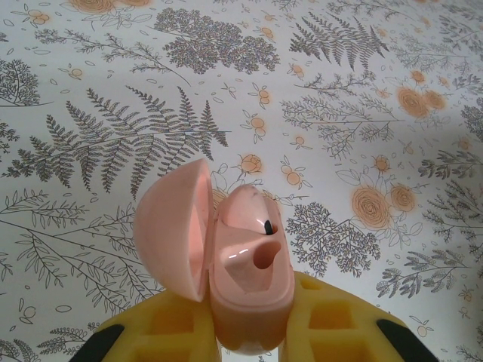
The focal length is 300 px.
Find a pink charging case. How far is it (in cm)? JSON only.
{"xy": [192, 248], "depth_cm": 6.2}
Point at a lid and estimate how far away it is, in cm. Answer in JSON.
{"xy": [173, 219], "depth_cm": 6.3}
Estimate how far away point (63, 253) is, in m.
0.181
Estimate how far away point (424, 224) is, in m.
0.276
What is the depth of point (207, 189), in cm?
8.9
